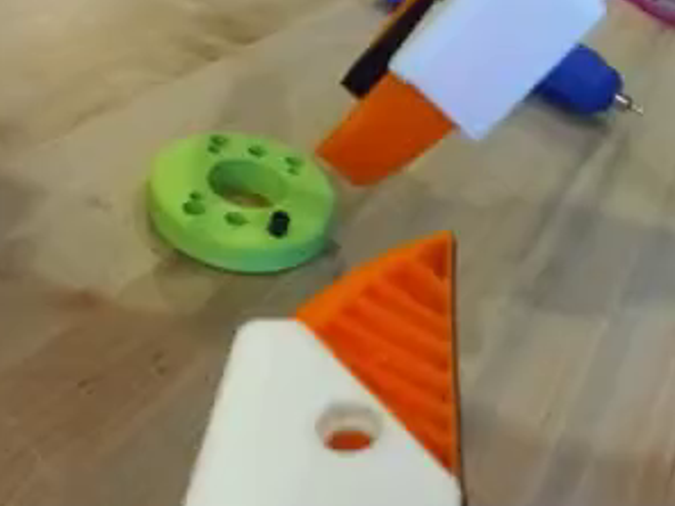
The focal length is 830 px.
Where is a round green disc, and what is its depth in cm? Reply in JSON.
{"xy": [240, 194], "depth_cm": 41.7}
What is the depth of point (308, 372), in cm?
11.7
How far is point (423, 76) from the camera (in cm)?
25.5
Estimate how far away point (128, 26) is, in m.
0.511
